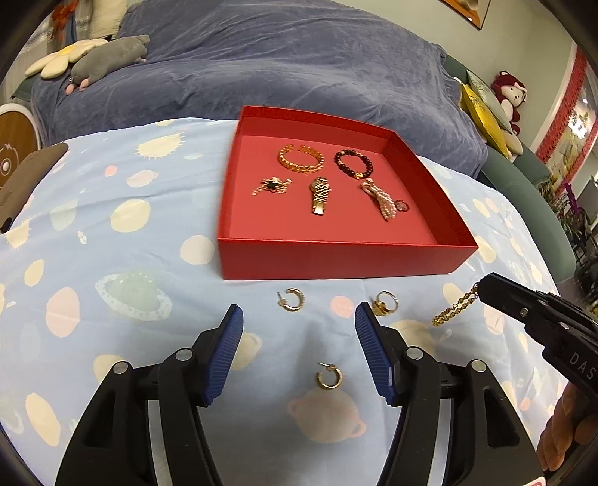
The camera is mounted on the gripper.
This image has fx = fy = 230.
Q: Estimate the camera's range to the red box at [336, 258].
[1] 1342 mm
[2] 665 mm
[3] 329 mm
[4] 163 mm
A: [4]
Q: What's the depth to the blue throw at [299, 74]?
[1] 649 mm
[2] 375 mm
A: [1]
Q: The spot at [176, 166] nearer to the lens than the spot at [300, 51]?
[1] Yes
[2] No
A: [1]
Q: Tell me which of the gold watch at [320, 194] and the spot at [329, 70] is more distant from the lens.
[1] the gold watch at [320, 194]
[2] the spot at [329, 70]
A: [2]
Q: 300 mm: is the spot at [330, 303] farther than that from the camera?
[1] No
[2] Yes
A: [1]
Q: Of the two, the spot at [372, 172] and the spot at [475, 166], which is closest to the camera?
[1] the spot at [372, 172]
[2] the spot at [475, 166]
A: [1]
Q: Camera distance of the spot at [175, 256]?
[1] 169 mm
[2] 63 mm
[3] 103 mm
[4] 276 mm
A: [1]
